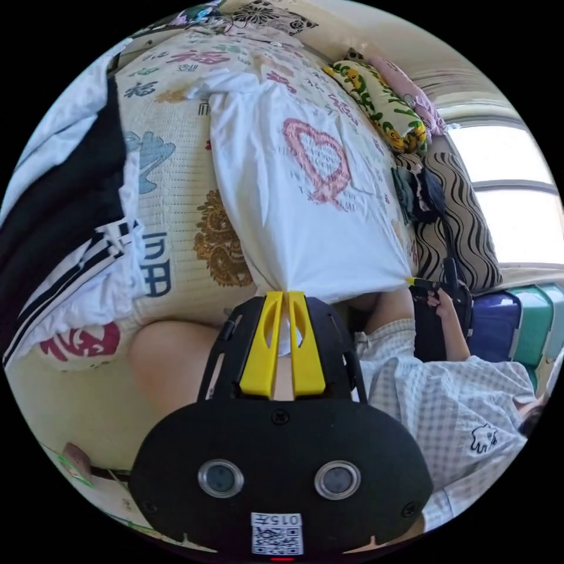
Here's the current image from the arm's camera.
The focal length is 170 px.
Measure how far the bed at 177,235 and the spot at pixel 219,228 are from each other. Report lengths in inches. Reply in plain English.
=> The straight-line distance between the bed at 177,235 and the spot at pixel 219,228 is 3.2 in.
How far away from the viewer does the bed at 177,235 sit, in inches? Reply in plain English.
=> The distance from the camera to the bed at 177,235 is 9.7 in.
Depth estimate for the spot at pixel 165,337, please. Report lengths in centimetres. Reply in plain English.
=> Relative to the camera, the spot at pixel 165,337 sits at a depth of 23.2 cm.
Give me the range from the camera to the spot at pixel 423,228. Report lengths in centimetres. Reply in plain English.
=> The estimated depth of the spot at pixel 423,228 from the camera is 105.6 cm.
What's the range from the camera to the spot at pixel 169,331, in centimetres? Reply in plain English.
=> From where the picture was taken, the spot at pixel 169,331 is about 24.2 cm away.
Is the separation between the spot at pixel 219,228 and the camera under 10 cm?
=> no
